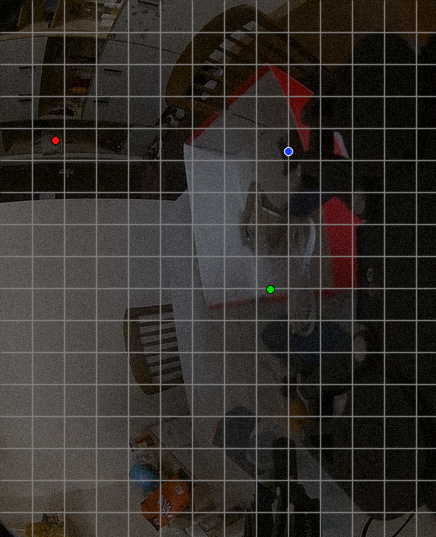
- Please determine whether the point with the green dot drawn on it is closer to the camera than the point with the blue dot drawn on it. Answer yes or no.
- No
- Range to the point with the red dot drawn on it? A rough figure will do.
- Close to 1998 millimeters.
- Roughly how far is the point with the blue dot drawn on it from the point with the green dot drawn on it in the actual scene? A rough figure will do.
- Best guess: 213 millimeters.
